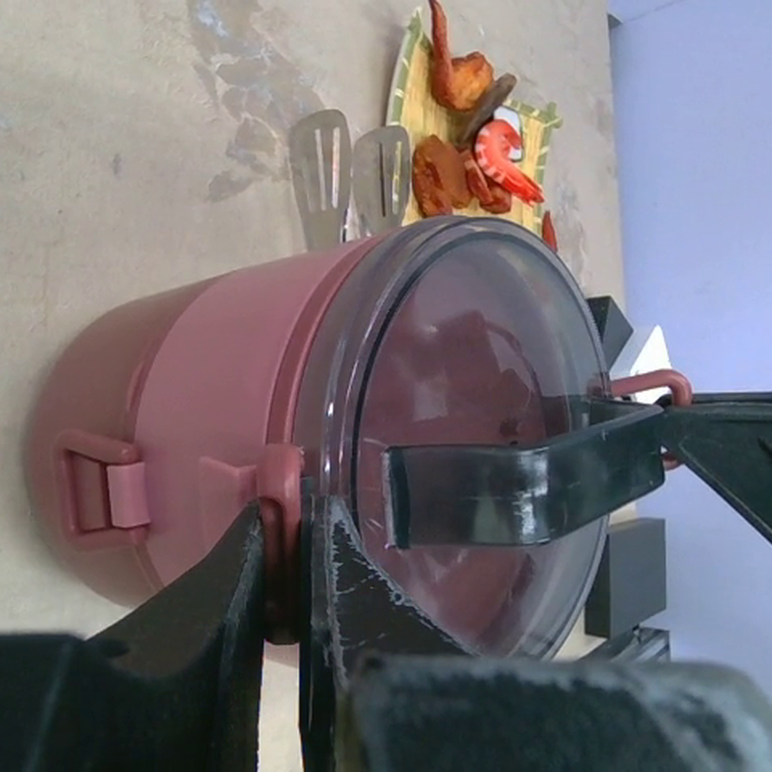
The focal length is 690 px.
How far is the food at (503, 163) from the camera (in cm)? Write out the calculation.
Physical span: about 5.8 cm
Edges: (487, 124), (517, 197)
Span in pixels = sqrt((517 - 487)^2 + (197 - 124)^2) = 79 px
Depth = focal length * physical span / span in pixels = 690 * 5.8 / 79 = 50.7 cm
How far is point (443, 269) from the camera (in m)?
0.191
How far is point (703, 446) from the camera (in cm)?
24.7
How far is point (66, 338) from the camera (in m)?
0.298
